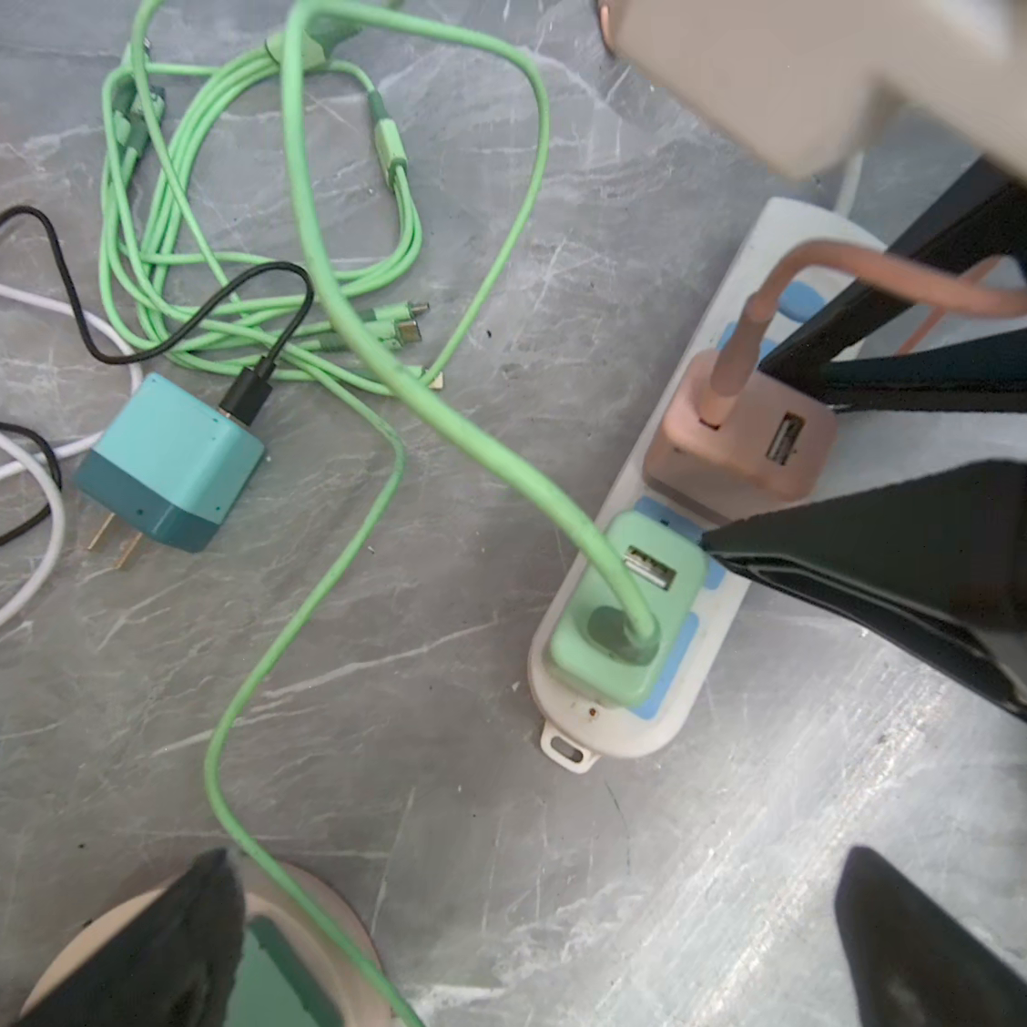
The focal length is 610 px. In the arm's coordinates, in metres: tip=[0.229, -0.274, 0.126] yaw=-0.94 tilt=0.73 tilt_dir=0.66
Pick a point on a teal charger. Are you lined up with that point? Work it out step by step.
Teal charger: at (172, 464)
Spot straight below the gripper: (544, 795)
Offset right in the picture: about -0.122 m
Offset up in the picture: about 0.099 m
Picture right, in the arm's axes = (cos(yaw), sin(yaw)) = (cos(-0.94), sin(-0.94)) = (0.590, -0.808)
Picture up, in the arm's axes = (-sin(yaw), cos(yaw)) = (0.808, 0.590)
Move = offset right * picture right + offset up * picture up = -0.122 * (0.590, -0.808) + 0.099 * (0.808, 0.590) = (0.008, 0.157) m
New position = tip + move = (0.229, -0.274) + (0.008, 0.157) = (0.237, -0.117) m
Distance to move = sqrt(0.008^2 + 0.157^2) = 0.157 m
Lined up (within 0.02 m)? 0.157 >= 0.02, so no
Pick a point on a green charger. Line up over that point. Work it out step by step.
Green charger: at (664, 559)
Spot straight below the gripper: (544, 795)
Offset right in the picture: about 0.029 m
Offset up in the picture: about 0.057 m
Picture right, in the arm's axes = (cos(yaw), sin(yaw)) = (cos(-0.94), sin(-0.94)) = (0.590, -0.808)
Picture up, in the arm's axes = (-sin(yaw), cos(yaw)) = (0.808, 0.590)
Move = offset right * picture right + offset up * picture up = 0.029 * (0.590, -0.808) + 0.057 * (0.808, 0.590) = (0.063, 0.010) m
New position = tip + move = (0.229, -0.274) + (0.063, 0.010) = (0.292, -0.264) m
Distance to move = sqrt(0.063^2 + 0.010^2) = 0.064 m
Already lined up (within 0.02 m)? 0.064 >= 0.02, so no
